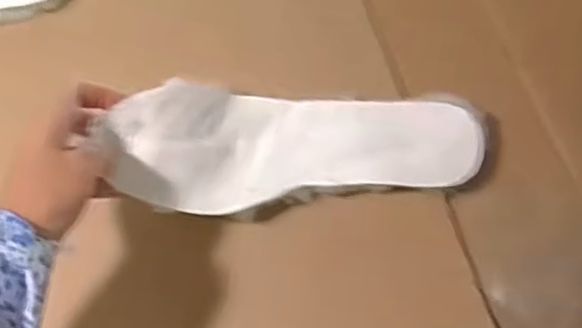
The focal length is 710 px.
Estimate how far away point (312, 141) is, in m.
0.485
